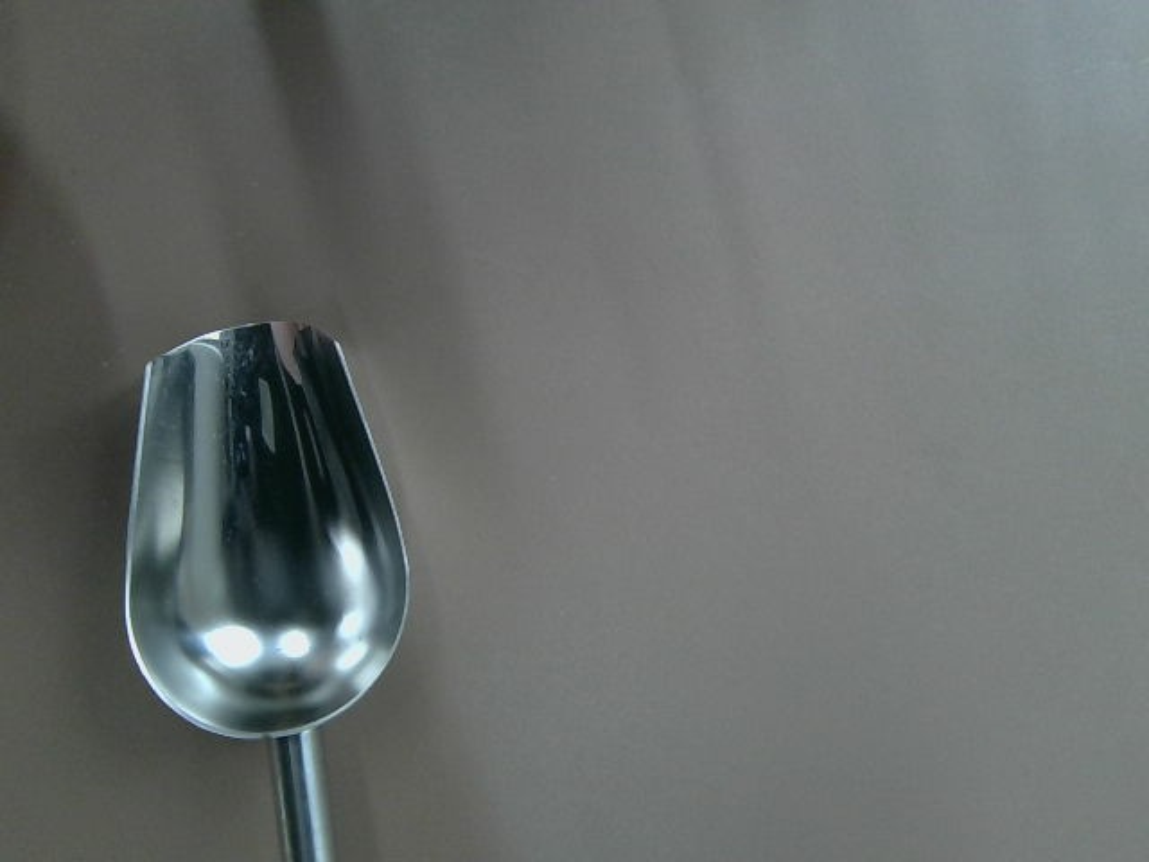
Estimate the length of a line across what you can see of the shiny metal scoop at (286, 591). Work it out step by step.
Actual size ≈ 9.7 cm
Endpoints: (126, 591), (406, 591)
Apparent size = 406 − 126 = 280 px
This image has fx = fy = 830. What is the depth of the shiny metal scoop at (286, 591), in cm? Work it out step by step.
Distance = focal length × actual size / apparent size = 830 × 9.7 / 280 = 28.8 cm
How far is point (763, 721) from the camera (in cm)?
34.8
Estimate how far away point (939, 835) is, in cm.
35.6
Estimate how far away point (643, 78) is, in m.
0.33
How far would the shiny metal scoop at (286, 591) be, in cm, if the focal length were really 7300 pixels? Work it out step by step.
Distance = focal length × actual size / apparent size = 7300 × 9.7 / 280 = 252.9 cm
